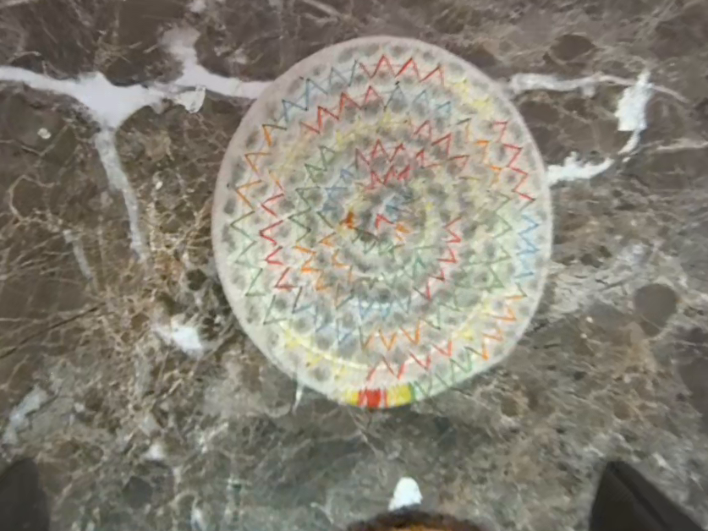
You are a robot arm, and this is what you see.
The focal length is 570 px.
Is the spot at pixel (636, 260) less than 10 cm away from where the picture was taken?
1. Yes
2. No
2. No
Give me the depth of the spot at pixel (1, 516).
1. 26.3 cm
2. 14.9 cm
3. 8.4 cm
3. 8.4 cm
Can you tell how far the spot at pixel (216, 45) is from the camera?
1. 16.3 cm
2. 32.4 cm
1. 16.3 cm
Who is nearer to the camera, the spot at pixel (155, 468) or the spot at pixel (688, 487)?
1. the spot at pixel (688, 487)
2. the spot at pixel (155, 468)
2. the spot at pixel (155, 468)
